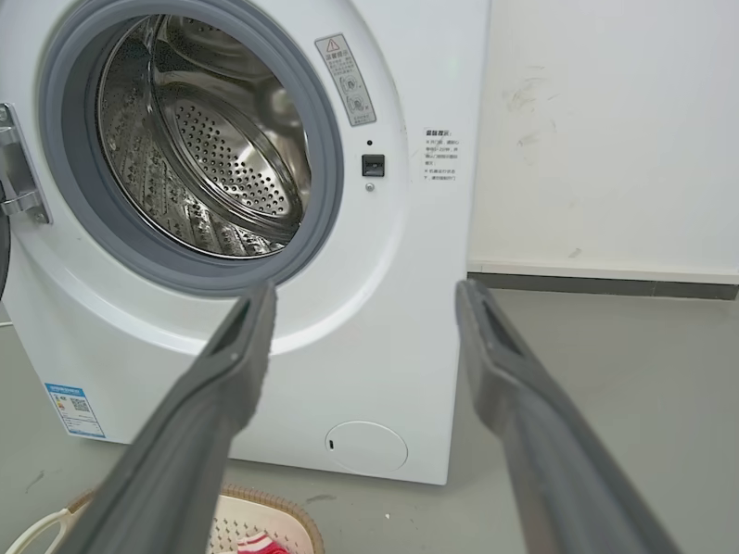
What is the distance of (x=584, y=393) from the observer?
0.843 meters

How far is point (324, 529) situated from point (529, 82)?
87.7 centimetres

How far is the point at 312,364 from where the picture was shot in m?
0.569

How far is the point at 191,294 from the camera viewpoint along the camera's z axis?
1.845 feet

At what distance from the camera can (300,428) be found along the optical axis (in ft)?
2.080

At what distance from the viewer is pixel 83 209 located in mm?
532

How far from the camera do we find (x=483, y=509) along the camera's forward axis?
0.654 meters

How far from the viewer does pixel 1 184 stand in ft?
1.602

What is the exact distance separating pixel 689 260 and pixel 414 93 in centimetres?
95.7

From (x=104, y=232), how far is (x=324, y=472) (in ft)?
1.530

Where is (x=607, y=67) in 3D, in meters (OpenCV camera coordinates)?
(0.459, -0.406, 0.877)

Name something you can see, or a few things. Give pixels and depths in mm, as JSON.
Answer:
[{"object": "machine", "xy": [370, 358], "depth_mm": 548}, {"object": "white wall", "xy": [647, 106], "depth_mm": 901}]

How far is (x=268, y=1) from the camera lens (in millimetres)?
389

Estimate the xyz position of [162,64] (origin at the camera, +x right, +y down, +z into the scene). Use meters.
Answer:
(-0.373, -0.383, 0.798)

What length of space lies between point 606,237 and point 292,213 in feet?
2.322

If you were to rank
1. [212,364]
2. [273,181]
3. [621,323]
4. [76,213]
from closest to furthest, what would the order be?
[212,364]
[76,213]
[273,181]
[621,323]

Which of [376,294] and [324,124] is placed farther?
[376,294]

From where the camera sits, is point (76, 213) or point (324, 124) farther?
point (76, 213)
